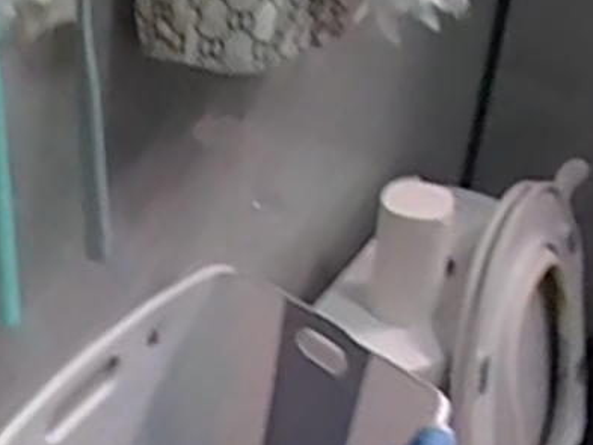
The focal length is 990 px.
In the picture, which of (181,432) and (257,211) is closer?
(181,432)

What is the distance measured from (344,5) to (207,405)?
1.236ft

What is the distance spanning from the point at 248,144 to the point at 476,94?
0.565 m

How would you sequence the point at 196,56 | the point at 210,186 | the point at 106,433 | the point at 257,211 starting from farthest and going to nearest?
the point at 257,211
the point at 210,186
the point at 106,433
the point at 196,56

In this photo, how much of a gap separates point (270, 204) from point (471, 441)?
0.321 metres

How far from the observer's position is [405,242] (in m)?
0.970

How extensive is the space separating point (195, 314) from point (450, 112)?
0.599 m

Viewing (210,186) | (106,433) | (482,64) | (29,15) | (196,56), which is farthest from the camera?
(482,64)

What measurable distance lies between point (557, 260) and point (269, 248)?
0.308 m

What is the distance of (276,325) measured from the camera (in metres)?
0.820

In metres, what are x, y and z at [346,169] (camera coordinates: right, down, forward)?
(0.056, -0.060, 1.134)

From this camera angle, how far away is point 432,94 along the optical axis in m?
1.241

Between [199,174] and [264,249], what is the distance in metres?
0.198

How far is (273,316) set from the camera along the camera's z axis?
81.5 cm

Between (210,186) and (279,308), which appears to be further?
(210,186)

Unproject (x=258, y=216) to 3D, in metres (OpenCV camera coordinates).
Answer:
(-0.041, -0.007, 1.085)

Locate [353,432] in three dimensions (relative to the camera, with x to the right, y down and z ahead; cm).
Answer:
(4.4, 16.3, 78.4)

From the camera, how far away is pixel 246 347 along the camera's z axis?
84.1cm

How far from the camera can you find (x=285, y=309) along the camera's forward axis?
0.811 metres

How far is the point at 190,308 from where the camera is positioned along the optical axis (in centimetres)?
80.2

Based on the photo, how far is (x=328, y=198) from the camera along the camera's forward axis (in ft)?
3.694

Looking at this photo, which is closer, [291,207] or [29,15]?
[29,15]

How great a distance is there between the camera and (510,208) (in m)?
1.029
